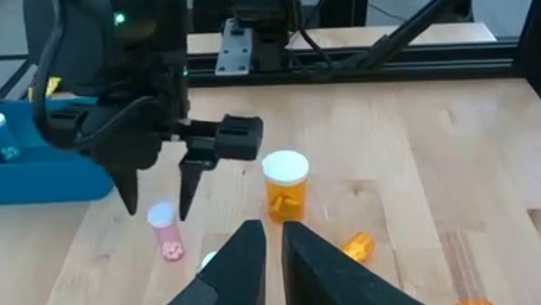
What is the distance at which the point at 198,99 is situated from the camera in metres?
0.654

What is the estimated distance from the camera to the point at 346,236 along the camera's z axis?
45.7 centimetres

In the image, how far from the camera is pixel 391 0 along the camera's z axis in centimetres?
246.0

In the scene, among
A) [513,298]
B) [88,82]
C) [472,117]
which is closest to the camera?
[88,82]

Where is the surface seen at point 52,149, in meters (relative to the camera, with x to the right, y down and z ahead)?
(-0.290, -0.004, 0.575)

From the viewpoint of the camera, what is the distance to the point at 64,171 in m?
0.472

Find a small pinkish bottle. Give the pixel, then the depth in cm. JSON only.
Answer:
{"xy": [163, 229], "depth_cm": 40.4}

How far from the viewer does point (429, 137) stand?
569mm

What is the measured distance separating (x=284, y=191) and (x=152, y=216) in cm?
12.8

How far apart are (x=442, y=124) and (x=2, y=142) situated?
0.558m

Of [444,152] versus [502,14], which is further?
[502,14]

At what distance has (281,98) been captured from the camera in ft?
2.128

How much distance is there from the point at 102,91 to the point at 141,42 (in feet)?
0.130

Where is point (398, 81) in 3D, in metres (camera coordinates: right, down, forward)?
(0.182, -0.102, 0.668)

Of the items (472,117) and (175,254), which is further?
(472,117)

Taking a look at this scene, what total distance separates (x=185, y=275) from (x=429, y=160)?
0.307 meters

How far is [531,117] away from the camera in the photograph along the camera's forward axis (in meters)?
0.593

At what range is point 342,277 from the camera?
75mm
